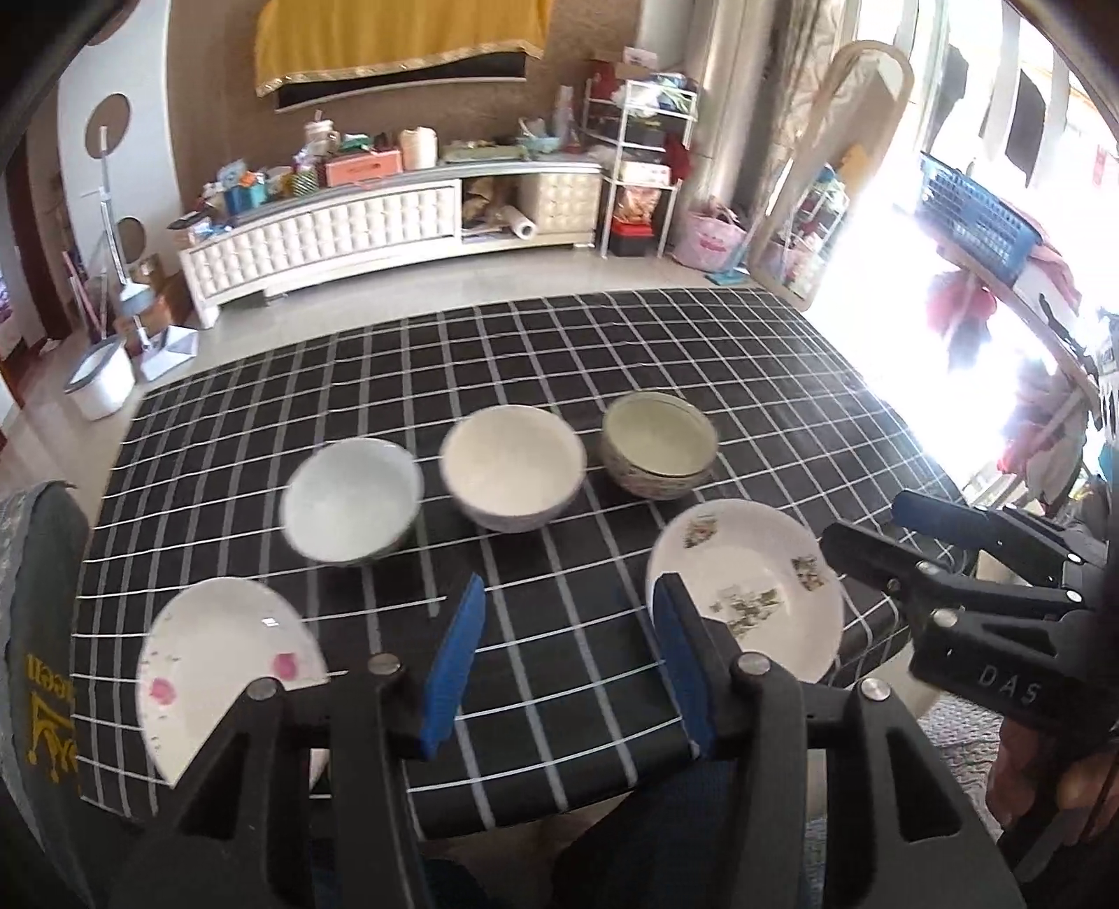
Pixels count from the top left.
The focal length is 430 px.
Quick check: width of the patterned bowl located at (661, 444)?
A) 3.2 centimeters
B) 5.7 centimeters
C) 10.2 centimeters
C

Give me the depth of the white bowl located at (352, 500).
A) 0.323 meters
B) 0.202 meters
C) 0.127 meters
A

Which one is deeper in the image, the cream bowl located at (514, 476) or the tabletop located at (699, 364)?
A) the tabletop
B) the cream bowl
A

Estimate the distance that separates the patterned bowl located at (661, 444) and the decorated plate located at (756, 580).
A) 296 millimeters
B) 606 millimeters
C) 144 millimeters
C

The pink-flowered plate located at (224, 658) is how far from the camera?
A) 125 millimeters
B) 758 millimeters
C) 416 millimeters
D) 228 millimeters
D

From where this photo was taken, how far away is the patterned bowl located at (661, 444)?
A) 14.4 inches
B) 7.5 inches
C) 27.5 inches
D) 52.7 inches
A

